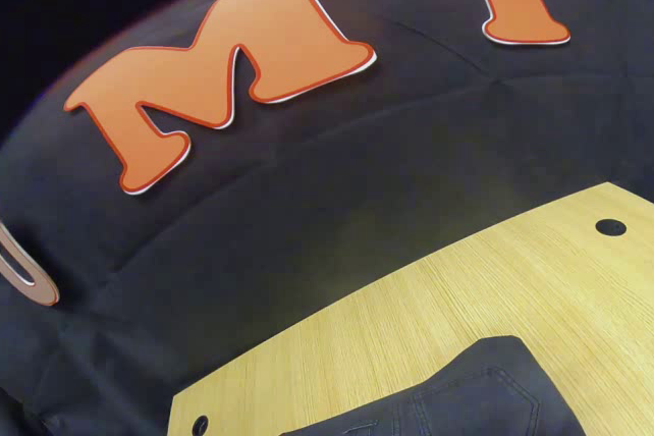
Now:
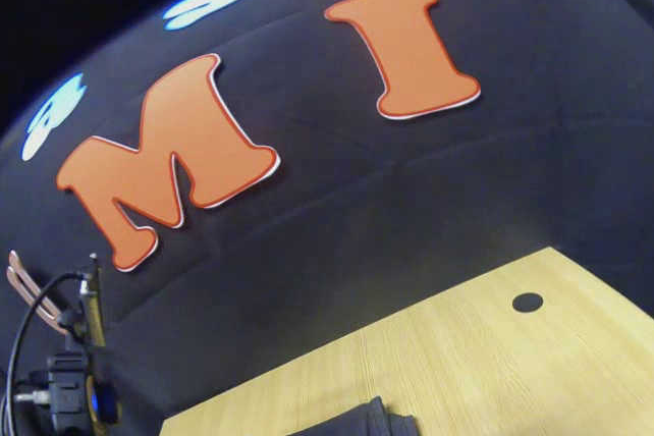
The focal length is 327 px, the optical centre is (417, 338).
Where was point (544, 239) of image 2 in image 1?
[603, 175]
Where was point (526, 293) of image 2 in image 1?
[605, 219]
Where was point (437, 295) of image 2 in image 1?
[508, 223]
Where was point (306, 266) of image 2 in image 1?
[383, 179]
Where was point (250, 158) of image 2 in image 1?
[340, 52]
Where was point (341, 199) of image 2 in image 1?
[436, 107]
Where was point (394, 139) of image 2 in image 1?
[497, 57]
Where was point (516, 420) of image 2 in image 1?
[647, 335]
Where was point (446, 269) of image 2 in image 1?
[522, 195]
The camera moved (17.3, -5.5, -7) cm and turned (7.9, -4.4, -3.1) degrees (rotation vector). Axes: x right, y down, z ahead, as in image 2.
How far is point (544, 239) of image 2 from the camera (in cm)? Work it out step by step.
Match in image 1: (603, 175)
Lens distortion: too large to triangulate
Depth by eye ≈ 55.9 cm
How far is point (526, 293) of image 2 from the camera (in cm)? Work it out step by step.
Match in image 1: (605, 219)
Lens distortion: too large to triangulate
Depth by eye ≈ 52.3 cm
